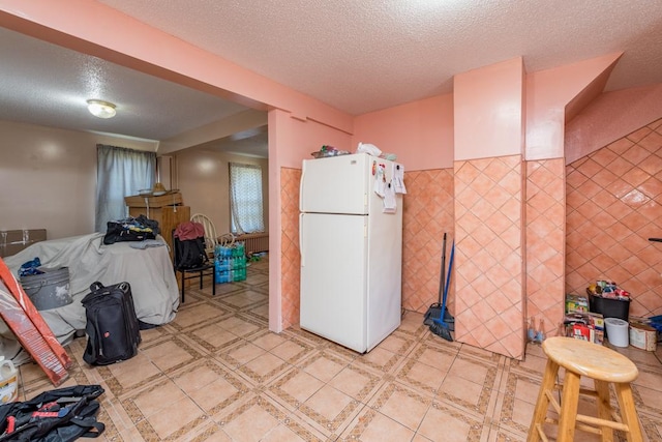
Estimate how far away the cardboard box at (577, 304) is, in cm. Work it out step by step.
Edge pixels: (565, 303), (588, 303)
Actual span: about 22.1 cm
Apparent span = 588 - 565 = 23 px
Focal length: about 280 px
Depth = focal length * actual span / apparent span = 280 * 22.1 / 23 = 269.0 cm
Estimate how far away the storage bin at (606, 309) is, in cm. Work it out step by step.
Edge pixels: (589, 305), (629, 310)
Actual span: about 37.7 cm
Apparent span = sqrt((629 - 589)^2 + (310 - 305)^2) = 40 px
Depth = focal length * actual span / apparent span = 280 * 37.7 / 40 = 263.9 cm
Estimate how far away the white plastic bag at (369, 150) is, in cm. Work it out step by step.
Edge pixels: (357, 146), (382, 152)
Actual span: about 22.8 cm
Apparent span = sqrt((382 - 357)^2 + (152 - 146)^2) = 26 px
Depth = focal length * actual span / apparent span = 280 * 22.8 / 26 = 245.5 cm
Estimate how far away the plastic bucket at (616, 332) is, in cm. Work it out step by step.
Edge pixels: (617, 318), (617, 347)
Actual span: about 25.6 cm
Apparent span = 347 - 318 = 29 px
Depth = focal length * actual span / apparent span = 280 * 25.6 / 29 = 247.2 cm
